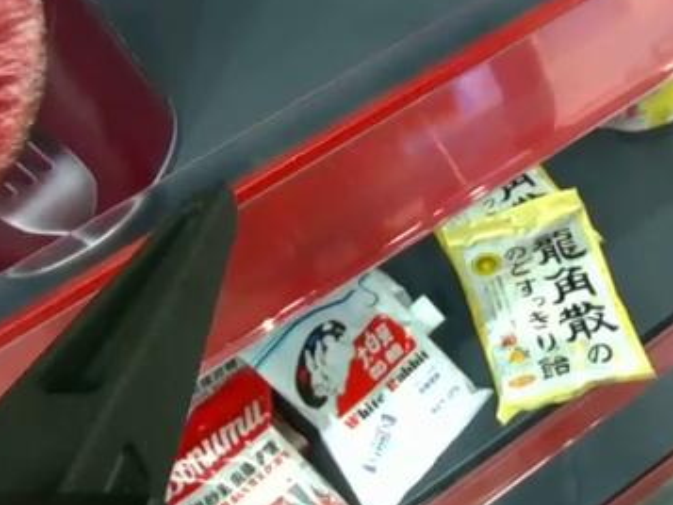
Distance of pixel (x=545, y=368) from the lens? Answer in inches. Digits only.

19.0

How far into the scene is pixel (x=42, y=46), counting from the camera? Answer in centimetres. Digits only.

12.6

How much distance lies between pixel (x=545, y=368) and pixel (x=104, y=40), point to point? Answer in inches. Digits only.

16.9

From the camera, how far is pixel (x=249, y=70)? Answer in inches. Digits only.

6.5

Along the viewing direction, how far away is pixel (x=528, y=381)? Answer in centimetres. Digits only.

48.2

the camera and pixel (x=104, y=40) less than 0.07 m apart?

No.

